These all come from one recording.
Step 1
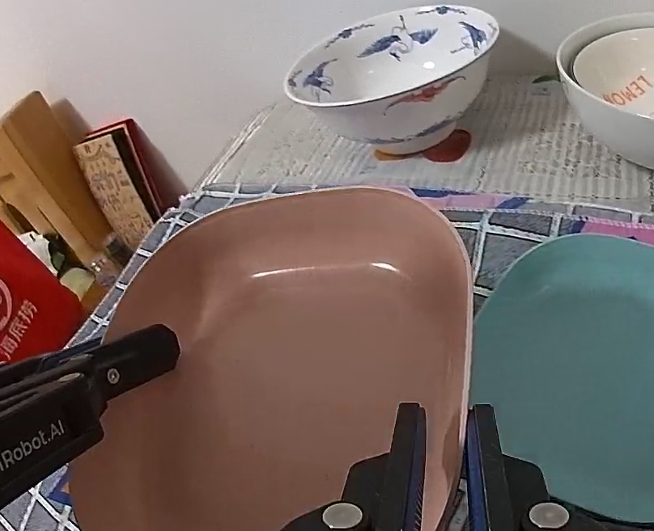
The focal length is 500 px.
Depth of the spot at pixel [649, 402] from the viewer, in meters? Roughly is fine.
0.19
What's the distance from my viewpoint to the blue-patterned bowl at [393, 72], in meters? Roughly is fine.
0.45
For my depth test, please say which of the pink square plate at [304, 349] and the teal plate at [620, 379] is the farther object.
teal plate
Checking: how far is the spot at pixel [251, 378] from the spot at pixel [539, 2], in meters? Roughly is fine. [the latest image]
0.40
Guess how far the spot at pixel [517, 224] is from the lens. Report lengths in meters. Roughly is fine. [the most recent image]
0.28
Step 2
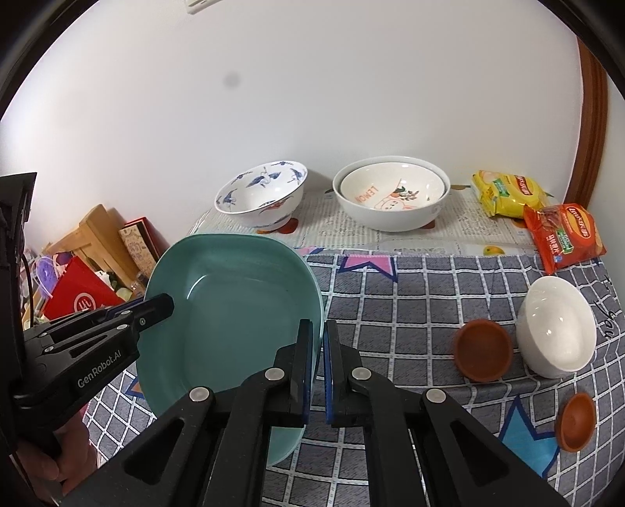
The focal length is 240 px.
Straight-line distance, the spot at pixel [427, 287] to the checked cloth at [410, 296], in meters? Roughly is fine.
0.03
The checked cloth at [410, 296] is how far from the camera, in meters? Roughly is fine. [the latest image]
0.29
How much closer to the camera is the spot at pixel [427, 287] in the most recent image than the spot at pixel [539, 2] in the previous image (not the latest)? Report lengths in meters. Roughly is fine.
0.09
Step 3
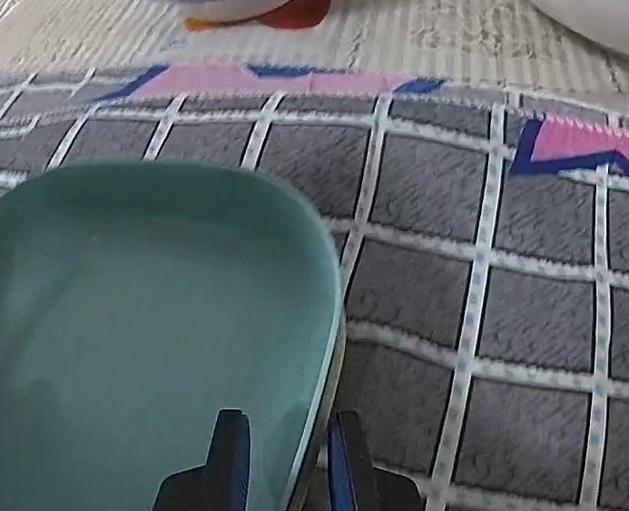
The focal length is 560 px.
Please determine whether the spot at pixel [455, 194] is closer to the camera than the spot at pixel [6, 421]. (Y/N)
N.
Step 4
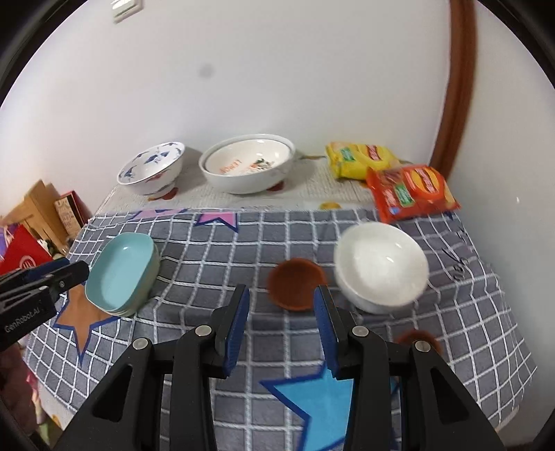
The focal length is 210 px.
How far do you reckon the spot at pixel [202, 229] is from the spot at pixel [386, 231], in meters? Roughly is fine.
0.29
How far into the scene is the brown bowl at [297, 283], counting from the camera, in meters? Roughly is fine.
0.26
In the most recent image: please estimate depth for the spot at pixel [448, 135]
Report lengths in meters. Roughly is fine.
0.41
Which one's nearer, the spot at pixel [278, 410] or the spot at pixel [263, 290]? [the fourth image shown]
spot at pixel [278, 410]
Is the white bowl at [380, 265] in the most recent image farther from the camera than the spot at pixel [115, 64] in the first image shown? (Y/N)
N.
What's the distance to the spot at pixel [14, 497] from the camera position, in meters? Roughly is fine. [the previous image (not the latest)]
0.14
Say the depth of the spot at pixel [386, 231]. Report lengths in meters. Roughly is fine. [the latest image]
0.27
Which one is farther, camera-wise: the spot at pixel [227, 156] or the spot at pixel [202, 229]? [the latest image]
spot at pixel [227, 156]
